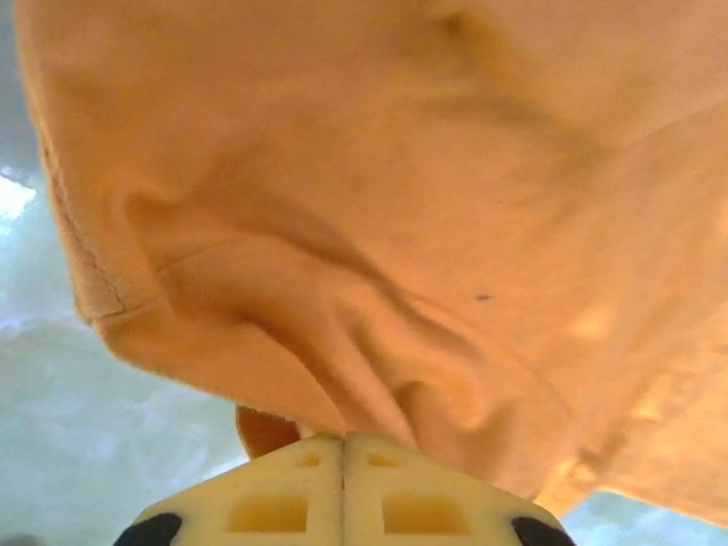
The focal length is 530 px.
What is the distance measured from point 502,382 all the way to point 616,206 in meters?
0.060

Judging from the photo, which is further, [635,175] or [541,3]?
[635,175]

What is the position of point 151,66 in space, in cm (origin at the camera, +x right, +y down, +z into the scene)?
(-4.3, -4.2, 10.4)

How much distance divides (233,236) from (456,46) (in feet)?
0.217

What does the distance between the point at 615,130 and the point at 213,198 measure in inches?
3.92

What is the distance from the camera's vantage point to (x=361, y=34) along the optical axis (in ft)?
0.368

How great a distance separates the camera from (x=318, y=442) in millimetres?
84

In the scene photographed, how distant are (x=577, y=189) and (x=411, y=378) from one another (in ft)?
0.224

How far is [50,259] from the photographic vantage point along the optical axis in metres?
0.115

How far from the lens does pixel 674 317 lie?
178 millimetres

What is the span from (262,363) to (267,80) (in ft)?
0.201

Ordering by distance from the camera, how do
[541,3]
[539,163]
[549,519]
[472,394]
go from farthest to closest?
[472,394], [539,163], [541,3], [549,519]

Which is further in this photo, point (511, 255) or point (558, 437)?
point (558, 437)

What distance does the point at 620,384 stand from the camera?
18.2cm

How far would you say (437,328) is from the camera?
148 millimetres

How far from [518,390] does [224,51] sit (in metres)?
0.125

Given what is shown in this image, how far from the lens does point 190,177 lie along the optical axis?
114mm

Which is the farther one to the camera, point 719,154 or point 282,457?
point 719,154

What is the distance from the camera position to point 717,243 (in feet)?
0.555

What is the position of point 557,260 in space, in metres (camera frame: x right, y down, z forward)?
(0.054, -0.003, 0.151)

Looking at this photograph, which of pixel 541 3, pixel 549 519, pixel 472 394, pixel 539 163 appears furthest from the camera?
pixel 472 394

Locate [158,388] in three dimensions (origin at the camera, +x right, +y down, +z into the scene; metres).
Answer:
(-0.054, 0.031, 0.138)

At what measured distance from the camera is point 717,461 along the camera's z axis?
0.228 meters
